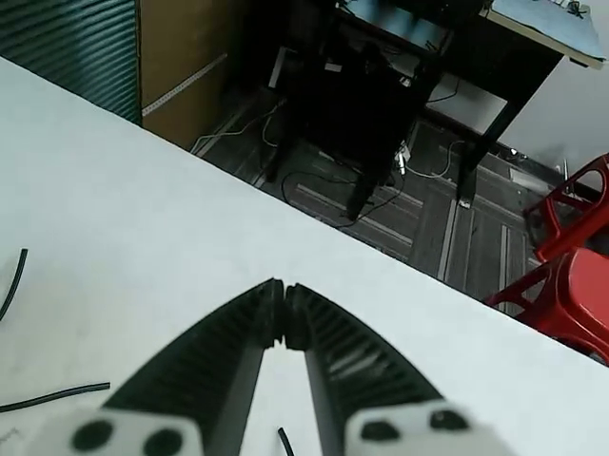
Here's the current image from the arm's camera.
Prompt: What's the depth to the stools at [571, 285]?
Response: 42.6 in

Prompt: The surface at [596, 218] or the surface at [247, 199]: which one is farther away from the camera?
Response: The surface at [596, 218]

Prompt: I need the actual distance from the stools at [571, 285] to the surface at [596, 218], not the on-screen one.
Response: 26.8 in

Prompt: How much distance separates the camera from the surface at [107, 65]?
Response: 39.9 in

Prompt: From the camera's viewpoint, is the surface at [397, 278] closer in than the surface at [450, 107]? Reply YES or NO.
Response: YES

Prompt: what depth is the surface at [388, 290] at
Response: 19.0 in

